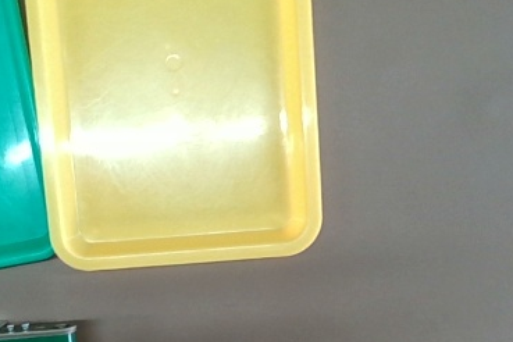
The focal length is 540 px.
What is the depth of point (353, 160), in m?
0.54
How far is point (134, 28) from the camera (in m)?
0.53
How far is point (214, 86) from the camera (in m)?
0.53
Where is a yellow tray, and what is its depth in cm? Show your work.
Pixel: (170, 18)
Edges: (36, 93), (312, 79)
Size in the image = √((312 - 36)² + (93 - 79)²) = 276 px
True size ≈ 26.1 cm
Depth = focal length · true size / size in the image = 540 · 26.1 / 276 = 51.1 cm
